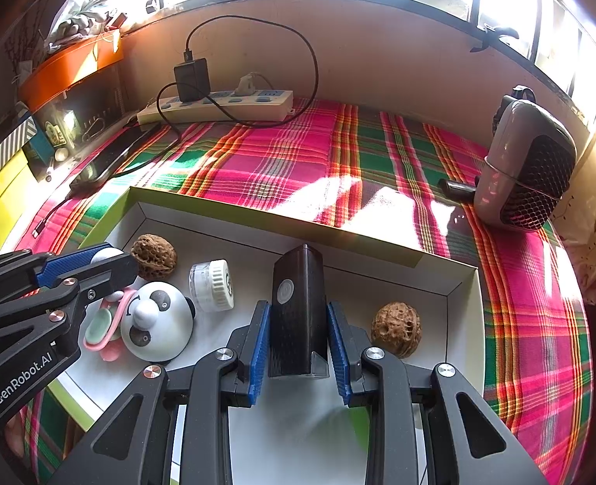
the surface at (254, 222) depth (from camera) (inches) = 5.4
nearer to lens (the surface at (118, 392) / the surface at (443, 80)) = surface at (118, 392)
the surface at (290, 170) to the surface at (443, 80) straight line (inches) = 12.6
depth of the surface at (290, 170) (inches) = 8.5
